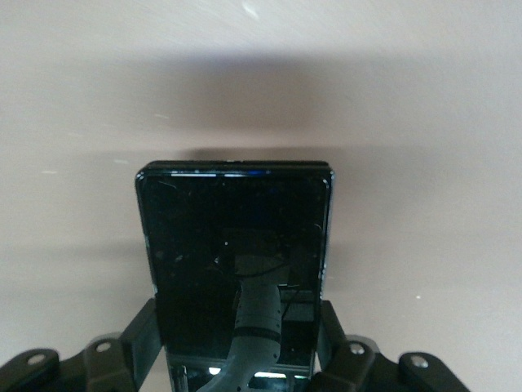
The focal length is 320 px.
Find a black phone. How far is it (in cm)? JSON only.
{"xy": [236, 230], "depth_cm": 12.0}
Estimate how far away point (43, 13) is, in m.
0.127
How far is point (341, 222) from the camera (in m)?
0.169
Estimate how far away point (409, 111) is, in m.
0.145
